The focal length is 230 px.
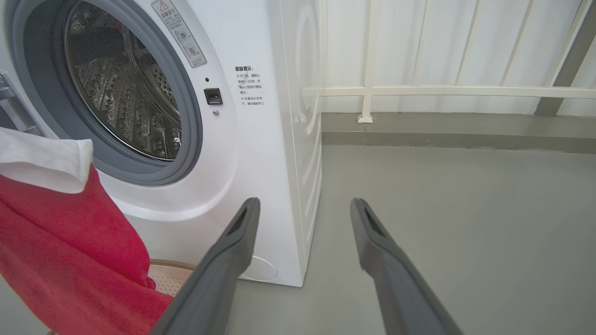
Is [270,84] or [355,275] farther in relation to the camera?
[355,275]

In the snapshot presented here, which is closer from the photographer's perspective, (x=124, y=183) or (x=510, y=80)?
(x=124, y=183)

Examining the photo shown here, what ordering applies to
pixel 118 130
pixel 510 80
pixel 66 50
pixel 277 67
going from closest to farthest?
pixel 277 67 → pixel 66 50 → pixel 118 130 → pixel 510 80

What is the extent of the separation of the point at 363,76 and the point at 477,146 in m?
0.615

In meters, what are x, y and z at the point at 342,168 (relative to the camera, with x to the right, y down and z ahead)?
(0.200, -0.079, 0.995)

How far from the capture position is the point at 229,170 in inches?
15.10

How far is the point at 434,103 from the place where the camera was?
3.898 feet

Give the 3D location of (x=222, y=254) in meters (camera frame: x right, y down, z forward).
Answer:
(-0.024, 0.022, 0.075)

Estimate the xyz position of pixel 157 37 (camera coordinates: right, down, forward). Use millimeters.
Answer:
(-174, -188, 283)

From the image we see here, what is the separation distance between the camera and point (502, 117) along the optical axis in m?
1.111

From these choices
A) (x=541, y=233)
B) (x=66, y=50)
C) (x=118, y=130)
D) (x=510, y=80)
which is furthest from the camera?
(x=510, y=80)

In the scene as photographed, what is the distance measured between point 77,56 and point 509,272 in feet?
3.583

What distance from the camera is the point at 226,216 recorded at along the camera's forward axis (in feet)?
1.423

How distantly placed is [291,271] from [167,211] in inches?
11.64

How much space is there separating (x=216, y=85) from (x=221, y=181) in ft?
0.532

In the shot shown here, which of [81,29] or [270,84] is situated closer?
[270,84]

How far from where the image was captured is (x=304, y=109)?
0.451 meters

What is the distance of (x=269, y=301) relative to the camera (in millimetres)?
548

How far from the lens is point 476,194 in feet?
2.579

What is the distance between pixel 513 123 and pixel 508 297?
0.958 meters

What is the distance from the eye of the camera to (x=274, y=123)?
0.995 ft

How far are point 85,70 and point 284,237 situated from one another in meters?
0.560

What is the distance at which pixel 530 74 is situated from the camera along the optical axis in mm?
962
